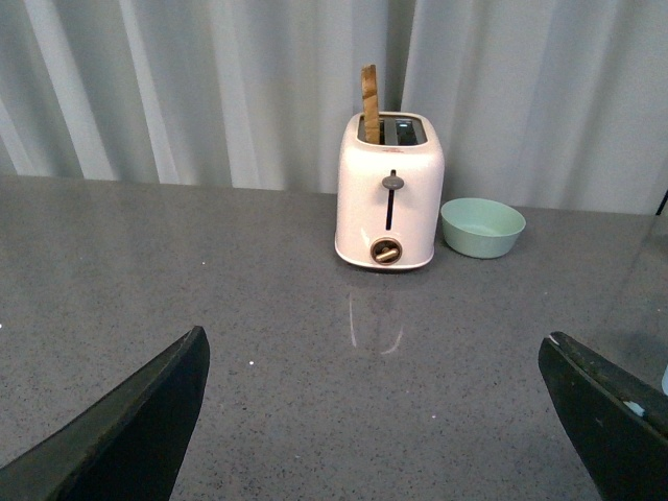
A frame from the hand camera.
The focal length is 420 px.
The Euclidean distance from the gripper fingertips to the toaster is 37.9 centimeters.
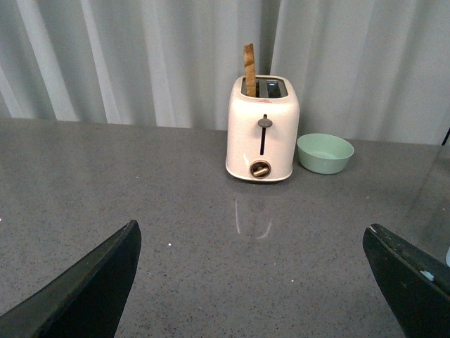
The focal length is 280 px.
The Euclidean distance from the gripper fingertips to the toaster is 37.9 centimeters.
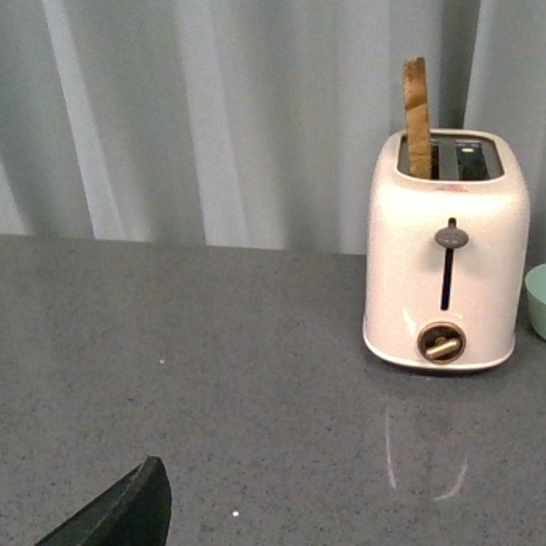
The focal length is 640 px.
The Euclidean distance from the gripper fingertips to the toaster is 38.5 centimeters.
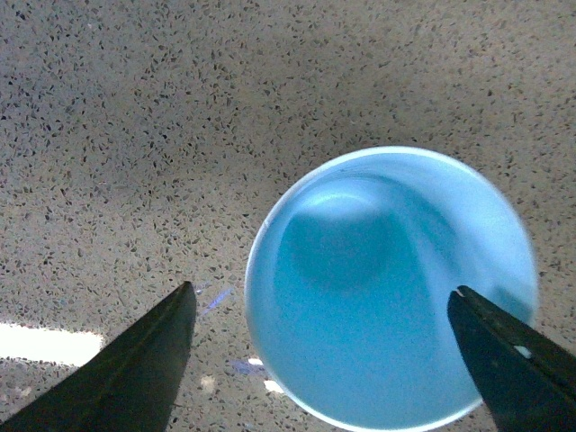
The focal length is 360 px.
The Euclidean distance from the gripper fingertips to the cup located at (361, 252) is 7.7 centimeters.
